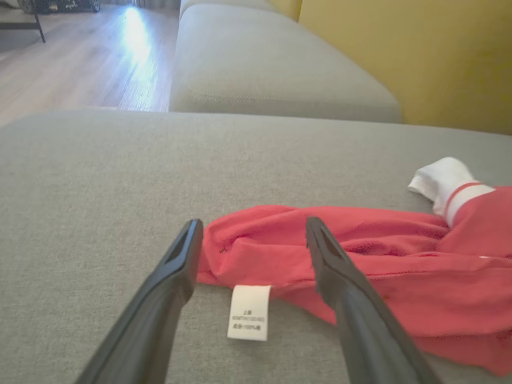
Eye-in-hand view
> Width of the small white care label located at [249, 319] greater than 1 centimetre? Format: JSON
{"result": true}
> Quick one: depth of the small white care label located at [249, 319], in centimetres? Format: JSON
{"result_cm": 15.4}
